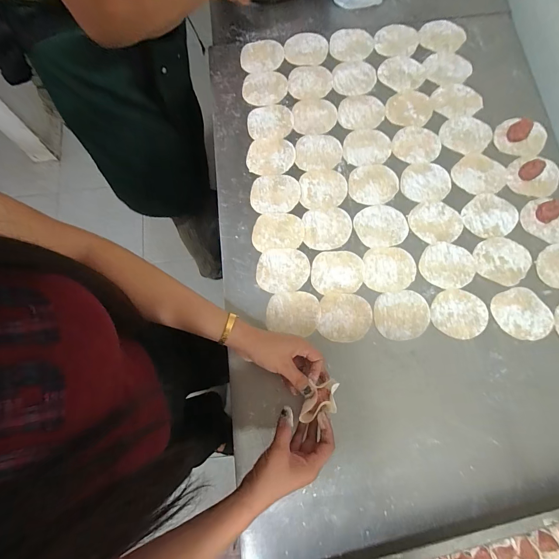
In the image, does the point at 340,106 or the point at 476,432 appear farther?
the point at 340,106

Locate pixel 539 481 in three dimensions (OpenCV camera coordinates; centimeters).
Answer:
(35.7, 28.0, 45.2)

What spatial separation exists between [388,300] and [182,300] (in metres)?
0.319

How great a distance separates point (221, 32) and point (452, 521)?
3.072ft

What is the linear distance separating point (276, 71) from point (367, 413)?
0.633m

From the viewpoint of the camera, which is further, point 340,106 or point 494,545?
point 340,106

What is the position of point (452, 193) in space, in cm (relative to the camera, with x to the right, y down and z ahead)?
(29.0, -14.2, 58.5)

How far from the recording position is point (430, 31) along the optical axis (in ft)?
2.226

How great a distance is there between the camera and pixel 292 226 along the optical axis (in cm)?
56.5

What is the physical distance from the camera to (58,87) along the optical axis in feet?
1.936

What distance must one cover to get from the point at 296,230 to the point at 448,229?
24.8 cm

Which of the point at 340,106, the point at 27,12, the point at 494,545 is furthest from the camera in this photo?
the point at 340,106

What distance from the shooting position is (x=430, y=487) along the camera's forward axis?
44.3cm

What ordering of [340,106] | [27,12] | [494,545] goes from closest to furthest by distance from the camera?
[494,545] < [27,12] < [340,106]

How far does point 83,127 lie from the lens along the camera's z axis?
0.662 meters

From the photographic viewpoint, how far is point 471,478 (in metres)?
0.449

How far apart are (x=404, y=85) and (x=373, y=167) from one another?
0.599ft

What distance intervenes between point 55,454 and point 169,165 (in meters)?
0.708

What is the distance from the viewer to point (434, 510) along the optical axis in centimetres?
43.5

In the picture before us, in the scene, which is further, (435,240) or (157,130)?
(157,130)

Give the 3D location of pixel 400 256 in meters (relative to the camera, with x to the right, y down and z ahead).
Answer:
(0.195, -0.035, 0.553)

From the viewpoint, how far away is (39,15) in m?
0.489

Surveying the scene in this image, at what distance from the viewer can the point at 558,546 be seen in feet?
1.295
